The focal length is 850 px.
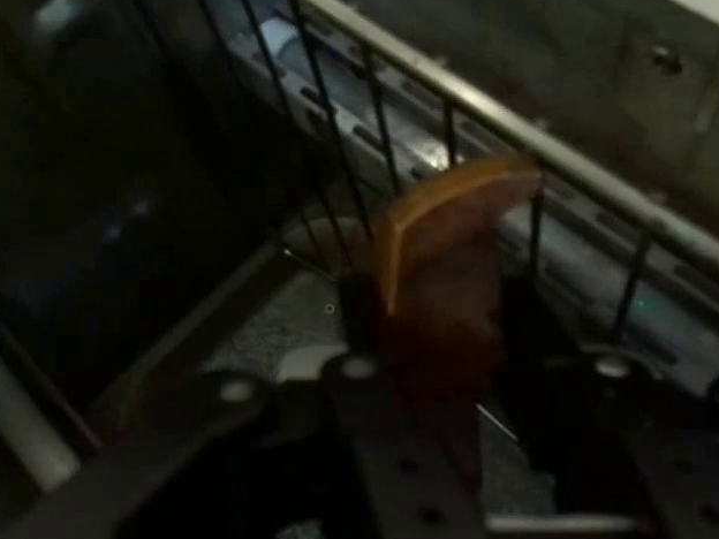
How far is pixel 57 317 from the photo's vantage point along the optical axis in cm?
28.3

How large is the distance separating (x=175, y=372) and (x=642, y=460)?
271mm

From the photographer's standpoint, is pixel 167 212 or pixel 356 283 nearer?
pixel 356 283

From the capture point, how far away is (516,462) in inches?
13.09

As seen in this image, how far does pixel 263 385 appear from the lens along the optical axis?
0.121m

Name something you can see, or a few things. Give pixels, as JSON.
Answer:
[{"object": "wire rack", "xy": [357, 28]}]

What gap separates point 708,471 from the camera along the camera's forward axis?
100 mm

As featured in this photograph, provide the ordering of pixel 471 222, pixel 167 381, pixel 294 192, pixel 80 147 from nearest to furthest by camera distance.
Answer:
1. pixel 471 222
2. pixel 80 147
3. pixel 294 192
4. pixel 167 381

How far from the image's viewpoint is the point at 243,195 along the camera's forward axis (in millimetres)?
318

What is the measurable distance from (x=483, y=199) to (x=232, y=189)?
17.9cm

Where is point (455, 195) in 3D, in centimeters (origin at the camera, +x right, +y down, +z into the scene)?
(1.6, -1.3, 14.4)

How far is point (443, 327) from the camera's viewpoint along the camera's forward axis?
0.507 ft

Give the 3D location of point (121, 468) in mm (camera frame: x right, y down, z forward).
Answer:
(-29, 24, 101)

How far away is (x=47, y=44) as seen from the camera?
0.708 ft

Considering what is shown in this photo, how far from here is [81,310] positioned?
0.292 meters

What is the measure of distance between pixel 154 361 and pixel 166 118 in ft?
0.401

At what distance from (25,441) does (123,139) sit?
0.095 meters

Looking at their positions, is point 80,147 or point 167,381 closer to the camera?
point 80,147
